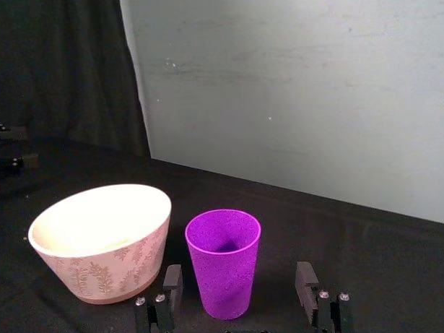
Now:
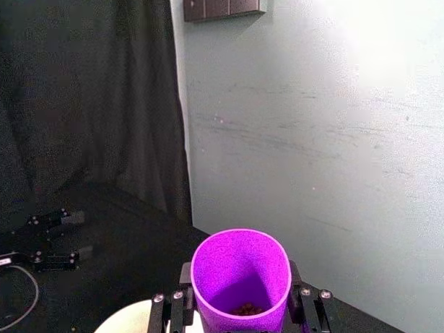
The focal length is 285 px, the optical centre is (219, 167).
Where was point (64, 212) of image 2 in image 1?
[2, 127]
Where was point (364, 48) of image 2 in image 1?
out of view
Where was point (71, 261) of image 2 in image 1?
[14, 164]
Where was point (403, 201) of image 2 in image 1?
[352, 115]
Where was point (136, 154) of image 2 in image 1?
[86, 106]
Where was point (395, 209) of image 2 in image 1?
[346, 124]
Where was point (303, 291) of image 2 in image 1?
on the gripper
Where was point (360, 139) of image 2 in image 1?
[309, 59]
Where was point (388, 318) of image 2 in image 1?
hidden
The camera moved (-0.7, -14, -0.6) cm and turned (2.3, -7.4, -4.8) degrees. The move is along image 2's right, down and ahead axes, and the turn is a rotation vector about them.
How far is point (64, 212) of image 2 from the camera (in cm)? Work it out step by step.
Match in image 1: (2, 127)
Lens distortion: small
Without the rotation = (2, 127) rotated by (-2.3, 7.4, 4.8) degrees = (59, 126)
Shift in y = 126 - 212 = -86 px
Pixels from centre = 126 - 167 = -41 px
Depth = (focal length * move down - pixels from centre * move ahead) / shift = (285 * (-14) - (-41) * (-0.6)) / (-86) = (-3990 - 24.6) / (-86) = -4014.6 / (-86) = 46.7 cm
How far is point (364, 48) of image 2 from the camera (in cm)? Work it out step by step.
Match in image 1: out of view, so can't triangulate
Depth by eye: about 58.5 cm
